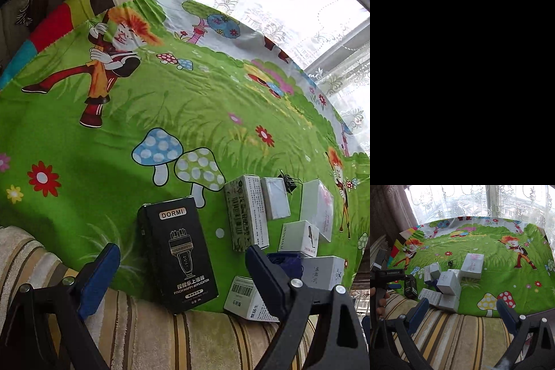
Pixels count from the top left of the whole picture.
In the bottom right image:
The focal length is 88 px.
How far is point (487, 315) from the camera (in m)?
0.210
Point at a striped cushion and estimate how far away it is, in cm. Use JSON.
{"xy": [455, 334], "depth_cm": 14.1}
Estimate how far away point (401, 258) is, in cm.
42.1
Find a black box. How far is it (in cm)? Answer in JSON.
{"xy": [410, 287], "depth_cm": 25.7}
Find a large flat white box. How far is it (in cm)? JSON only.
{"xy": [473, 265], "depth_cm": 27.9}
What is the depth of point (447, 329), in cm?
15.1
